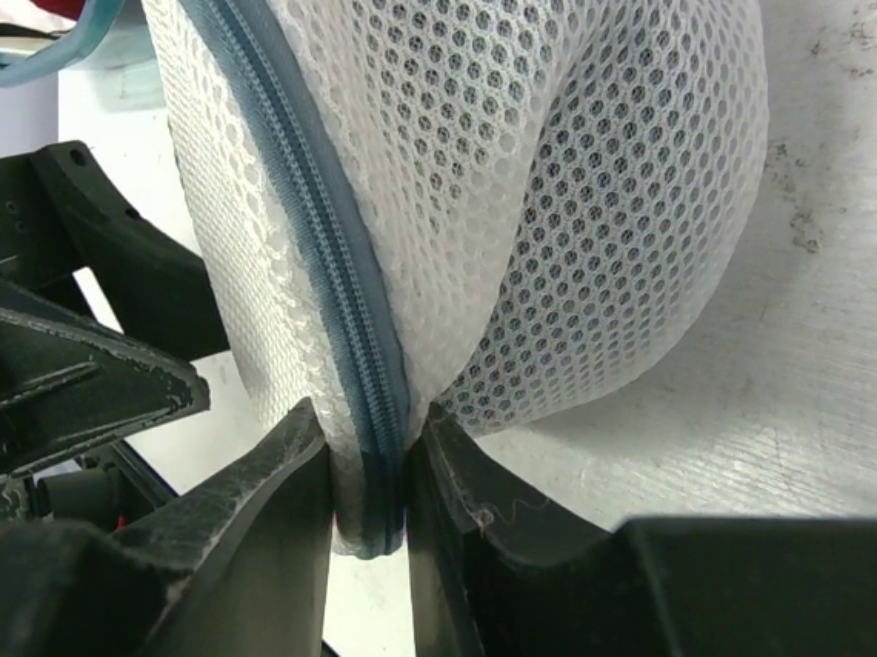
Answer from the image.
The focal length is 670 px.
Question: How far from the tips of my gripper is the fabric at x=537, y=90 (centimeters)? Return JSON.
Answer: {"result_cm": 7.5}

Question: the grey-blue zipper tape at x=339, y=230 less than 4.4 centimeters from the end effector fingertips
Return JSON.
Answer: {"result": false}

